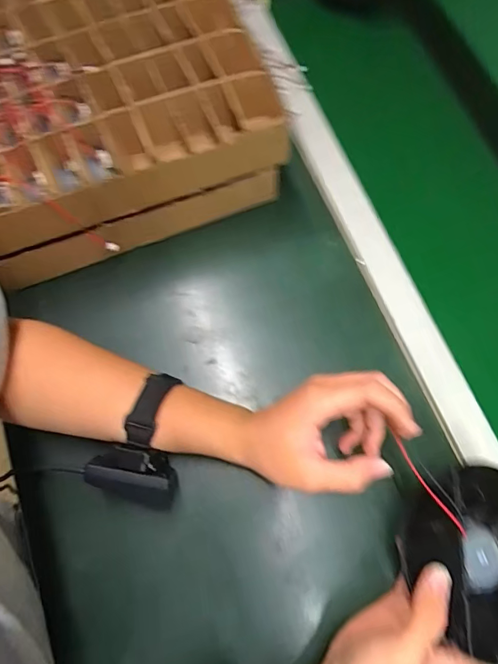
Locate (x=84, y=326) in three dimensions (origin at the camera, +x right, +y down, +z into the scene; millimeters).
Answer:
(-169, -4, 448)

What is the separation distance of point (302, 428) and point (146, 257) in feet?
0.880

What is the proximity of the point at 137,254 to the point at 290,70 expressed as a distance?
0.951 feet

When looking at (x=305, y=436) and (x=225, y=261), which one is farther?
(x=225, y=261)

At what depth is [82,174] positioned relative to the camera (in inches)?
15.05

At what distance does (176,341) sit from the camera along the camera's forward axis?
0.439 meters

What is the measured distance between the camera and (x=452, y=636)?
0.871 ft

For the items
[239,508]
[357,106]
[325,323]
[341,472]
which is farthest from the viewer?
[357,106]

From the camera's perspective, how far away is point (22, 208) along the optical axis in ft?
1.188

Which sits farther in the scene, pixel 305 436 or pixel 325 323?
pixel 325 323

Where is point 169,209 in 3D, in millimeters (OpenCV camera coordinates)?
(-77, -119, 429)

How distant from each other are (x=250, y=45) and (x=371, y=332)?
294 millimetres

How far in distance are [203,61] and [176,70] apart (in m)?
0.027

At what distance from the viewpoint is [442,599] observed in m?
0.276

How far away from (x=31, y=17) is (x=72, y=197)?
8.76 inches

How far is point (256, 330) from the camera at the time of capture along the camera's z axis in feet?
1.450

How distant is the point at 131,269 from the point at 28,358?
150mm

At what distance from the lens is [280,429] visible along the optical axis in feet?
1.046

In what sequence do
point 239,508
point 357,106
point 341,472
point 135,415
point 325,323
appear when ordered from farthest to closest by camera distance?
point 357,106 > point 325,323 > point 239,508 > point 135,415 > point 341,472

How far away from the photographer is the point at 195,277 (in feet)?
1.525

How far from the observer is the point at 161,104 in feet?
1.275

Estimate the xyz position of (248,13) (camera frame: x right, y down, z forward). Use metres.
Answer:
(0.001, -0.408, 0.571)

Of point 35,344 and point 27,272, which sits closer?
point 35,344
